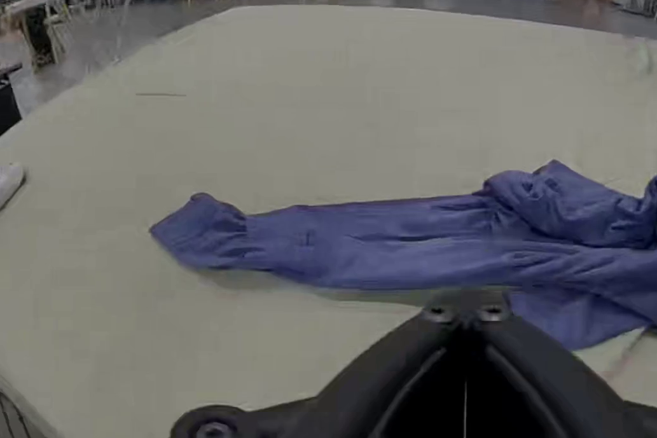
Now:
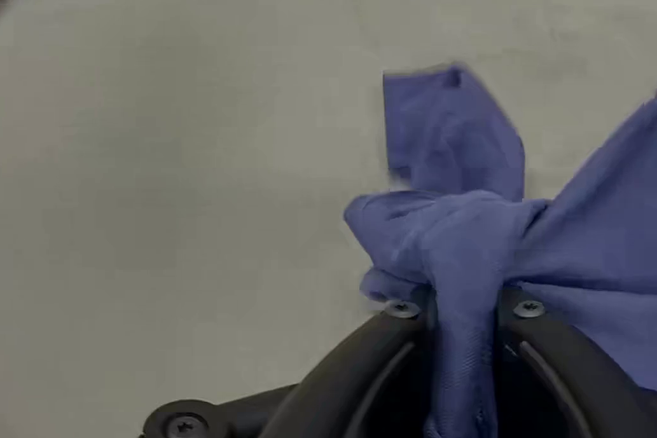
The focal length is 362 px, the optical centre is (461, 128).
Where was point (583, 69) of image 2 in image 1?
[517, 150]
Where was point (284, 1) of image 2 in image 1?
[335, 110]
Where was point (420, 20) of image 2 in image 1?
[418, 124]
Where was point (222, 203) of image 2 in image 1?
[297, 200]
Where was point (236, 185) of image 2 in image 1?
[306, 193]
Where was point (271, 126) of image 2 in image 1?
[328, 169]
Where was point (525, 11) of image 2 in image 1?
[486, 119]
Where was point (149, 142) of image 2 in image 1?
[250, 171]
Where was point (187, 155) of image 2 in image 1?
[276, 179]
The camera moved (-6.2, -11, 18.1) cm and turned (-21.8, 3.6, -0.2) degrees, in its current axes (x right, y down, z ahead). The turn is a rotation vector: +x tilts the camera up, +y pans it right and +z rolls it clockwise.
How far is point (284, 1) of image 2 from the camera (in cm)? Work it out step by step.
Same point in image 1: (335, 110)
Lens distortion: too large to triangulate
Depth ≈ 32.5 cm
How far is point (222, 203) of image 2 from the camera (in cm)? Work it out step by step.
Same point in image 1: (297, 200)
Lens distortion: too large to triangulate
Depth ≈ 19.1 cm
